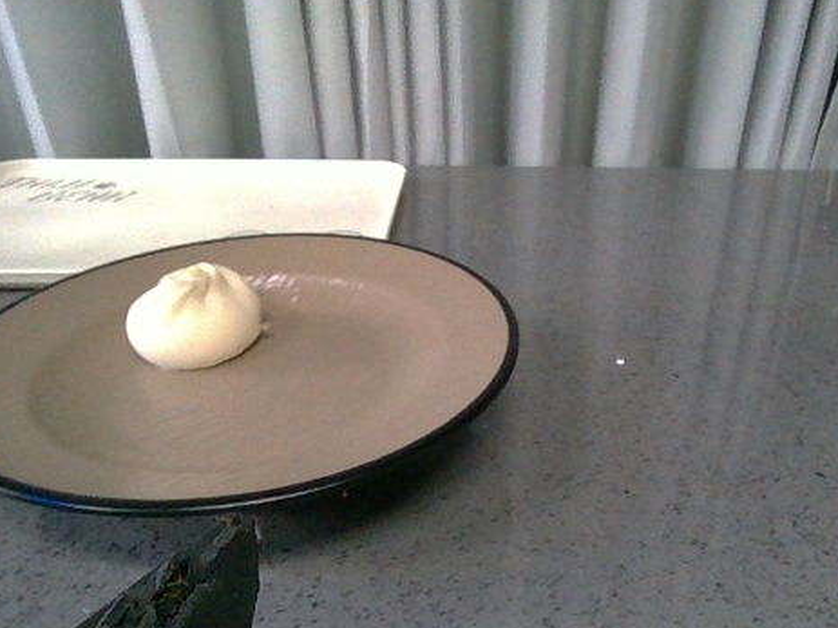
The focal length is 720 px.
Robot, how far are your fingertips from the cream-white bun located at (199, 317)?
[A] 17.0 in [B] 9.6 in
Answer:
B
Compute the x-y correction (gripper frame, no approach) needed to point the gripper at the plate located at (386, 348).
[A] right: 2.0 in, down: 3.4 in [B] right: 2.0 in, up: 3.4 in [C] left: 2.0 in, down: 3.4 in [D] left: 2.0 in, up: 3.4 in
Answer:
C
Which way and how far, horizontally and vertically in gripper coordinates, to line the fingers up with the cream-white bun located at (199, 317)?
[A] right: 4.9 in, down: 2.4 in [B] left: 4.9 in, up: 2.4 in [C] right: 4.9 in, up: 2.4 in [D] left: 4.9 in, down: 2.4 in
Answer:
D
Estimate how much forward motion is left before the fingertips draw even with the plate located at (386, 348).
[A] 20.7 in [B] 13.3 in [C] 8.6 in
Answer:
C
